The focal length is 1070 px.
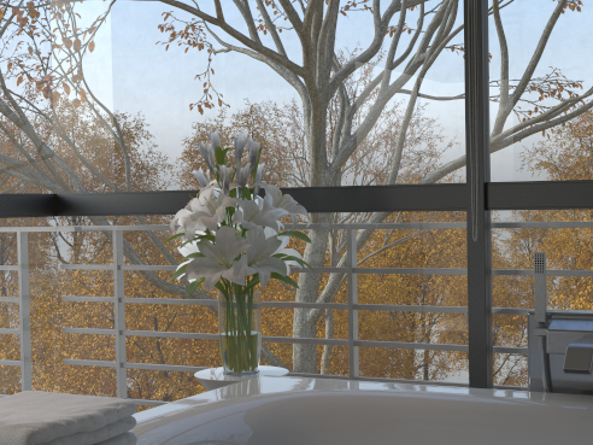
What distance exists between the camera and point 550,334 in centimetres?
281

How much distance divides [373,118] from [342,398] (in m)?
14.6

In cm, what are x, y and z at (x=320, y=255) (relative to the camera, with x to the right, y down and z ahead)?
(38, 52, 1697)

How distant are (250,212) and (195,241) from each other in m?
0.26

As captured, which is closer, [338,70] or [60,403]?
[60,403]

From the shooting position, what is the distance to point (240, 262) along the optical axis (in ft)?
10.8

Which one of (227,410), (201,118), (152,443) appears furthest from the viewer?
(201,118)

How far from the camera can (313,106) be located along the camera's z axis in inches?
630

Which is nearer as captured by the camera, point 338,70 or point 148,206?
point 148,206

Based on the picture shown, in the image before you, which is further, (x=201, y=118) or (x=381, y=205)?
(x=201, y=118)

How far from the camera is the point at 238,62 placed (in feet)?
20.6

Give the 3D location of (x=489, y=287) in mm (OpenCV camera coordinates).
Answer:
(1225, 412, 6705)

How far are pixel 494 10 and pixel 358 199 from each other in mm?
11925

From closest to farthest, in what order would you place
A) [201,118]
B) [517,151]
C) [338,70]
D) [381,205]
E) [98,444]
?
[98,444] < [381,205] < [517,151] < [201,118] < [338,70]

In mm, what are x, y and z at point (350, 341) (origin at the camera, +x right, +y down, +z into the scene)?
(386, 855, 7634)

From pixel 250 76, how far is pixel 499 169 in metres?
1.65

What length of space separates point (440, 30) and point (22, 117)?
20.4 ft

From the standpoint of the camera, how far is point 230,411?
280cm

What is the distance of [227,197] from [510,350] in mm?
3850

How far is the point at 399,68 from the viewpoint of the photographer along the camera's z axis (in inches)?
223

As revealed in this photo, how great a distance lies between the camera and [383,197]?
12.1 feet

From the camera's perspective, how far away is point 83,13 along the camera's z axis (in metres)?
7.05

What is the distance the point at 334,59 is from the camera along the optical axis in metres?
19.6
